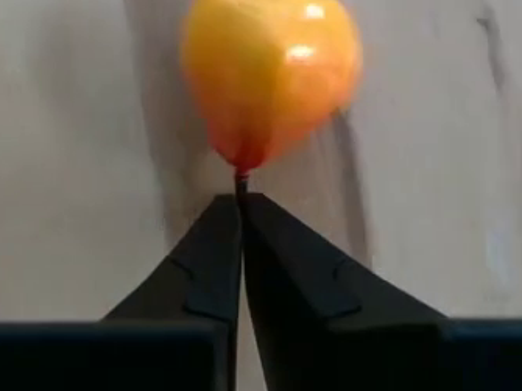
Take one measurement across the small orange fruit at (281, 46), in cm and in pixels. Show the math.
Actual size ~ 3.3 cm
Endpoints: (194, 97), (347, 9)
Size in pixels = sqrt((347 - 194)**2 + (97 - 9)**2) = 177 px
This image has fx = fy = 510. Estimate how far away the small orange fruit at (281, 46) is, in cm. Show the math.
Distance = focal length * actual size / size in pixels = 510 * 3.3 / 177 = 9.5 cm
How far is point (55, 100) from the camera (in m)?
0.115
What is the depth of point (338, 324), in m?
0.056
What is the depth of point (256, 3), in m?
0.091
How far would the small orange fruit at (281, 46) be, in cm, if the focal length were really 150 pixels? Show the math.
Distance = focal length * actual size / size in pixels = 150 * 3.3 / 177 = 2.8 cm
